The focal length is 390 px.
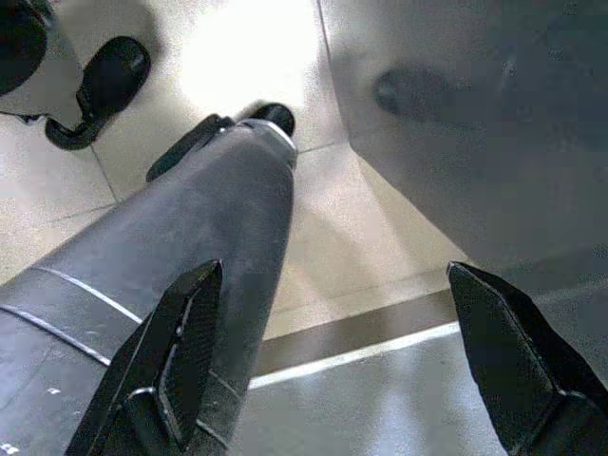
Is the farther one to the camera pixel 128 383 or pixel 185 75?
pixel 185 75

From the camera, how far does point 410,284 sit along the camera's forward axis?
705 mm

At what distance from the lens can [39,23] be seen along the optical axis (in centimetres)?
29.1

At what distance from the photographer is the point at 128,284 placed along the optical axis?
0.11 m

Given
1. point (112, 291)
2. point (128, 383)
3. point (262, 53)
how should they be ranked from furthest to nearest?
point (262, 53) → point (112, 291) → point (128, 383)

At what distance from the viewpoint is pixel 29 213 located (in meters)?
0.63

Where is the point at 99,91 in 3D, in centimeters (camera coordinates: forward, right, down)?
(52.5, -28.1, -17.7)

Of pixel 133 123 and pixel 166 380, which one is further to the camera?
pixel 133 123

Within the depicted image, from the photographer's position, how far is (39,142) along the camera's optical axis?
599 millimetres

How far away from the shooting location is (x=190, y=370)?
82 millimetres

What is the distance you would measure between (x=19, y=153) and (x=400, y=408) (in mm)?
721

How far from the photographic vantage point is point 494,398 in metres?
0.09

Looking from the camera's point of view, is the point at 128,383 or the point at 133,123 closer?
the point at 128,383

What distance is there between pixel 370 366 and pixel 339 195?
1.010ft

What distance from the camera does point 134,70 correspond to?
53.9 centimetres

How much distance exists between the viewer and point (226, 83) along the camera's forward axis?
0.58m

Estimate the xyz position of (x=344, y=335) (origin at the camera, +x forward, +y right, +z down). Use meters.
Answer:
(0.737, 0.077, 0.220)

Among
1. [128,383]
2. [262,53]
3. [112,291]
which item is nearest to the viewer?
[128,383]

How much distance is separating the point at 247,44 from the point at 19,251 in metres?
0.52

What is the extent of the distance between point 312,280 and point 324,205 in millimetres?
149

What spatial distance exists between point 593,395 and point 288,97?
573 mm

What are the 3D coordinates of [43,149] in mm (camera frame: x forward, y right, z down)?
(604, -412, -113)

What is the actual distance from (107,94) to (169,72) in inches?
3.75
